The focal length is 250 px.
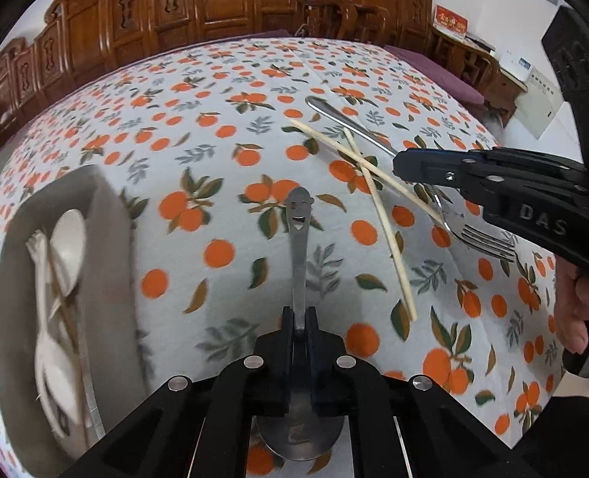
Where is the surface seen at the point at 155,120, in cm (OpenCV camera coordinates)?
(-16.9, -14.7, 23.8)

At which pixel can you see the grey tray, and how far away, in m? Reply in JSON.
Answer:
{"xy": [109, 230], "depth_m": 0.121}

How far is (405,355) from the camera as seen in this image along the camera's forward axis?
128 millimetres

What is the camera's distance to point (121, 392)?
3.12 inches

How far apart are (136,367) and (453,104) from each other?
0.57 m

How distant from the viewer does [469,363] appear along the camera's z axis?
4.88 inches

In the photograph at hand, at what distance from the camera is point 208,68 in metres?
0.33

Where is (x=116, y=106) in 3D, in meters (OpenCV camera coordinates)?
(-0.281, -0.215, 0.269)

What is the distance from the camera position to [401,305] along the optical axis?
145mm

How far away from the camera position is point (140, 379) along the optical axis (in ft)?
0.34

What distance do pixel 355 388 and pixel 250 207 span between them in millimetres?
142

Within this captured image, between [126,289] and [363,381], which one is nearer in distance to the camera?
[363,381]

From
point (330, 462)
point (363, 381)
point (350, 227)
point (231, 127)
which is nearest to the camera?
point (363, 381)

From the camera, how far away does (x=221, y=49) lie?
15.56 inches

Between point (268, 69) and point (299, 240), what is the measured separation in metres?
0.33

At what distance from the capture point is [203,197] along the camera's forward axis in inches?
7.02

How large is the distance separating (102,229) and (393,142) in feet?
0.89

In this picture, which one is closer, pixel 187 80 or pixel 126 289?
pixel 126 289

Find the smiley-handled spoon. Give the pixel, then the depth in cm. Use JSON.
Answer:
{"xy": [299, 238], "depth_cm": 15.1}
